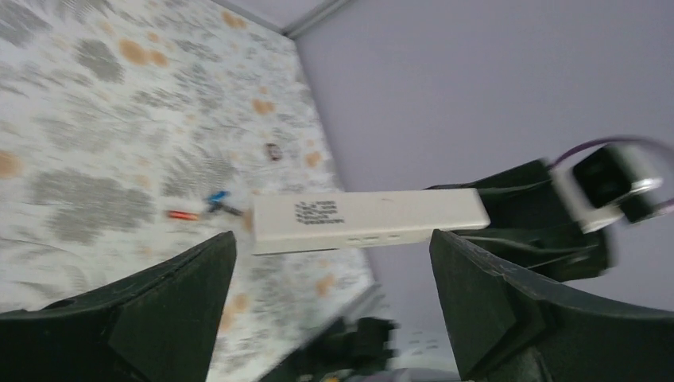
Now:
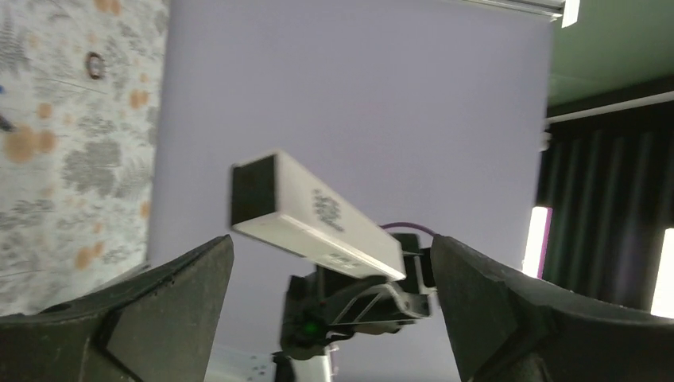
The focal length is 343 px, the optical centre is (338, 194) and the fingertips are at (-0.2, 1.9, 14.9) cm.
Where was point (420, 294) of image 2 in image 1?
[572, 223]
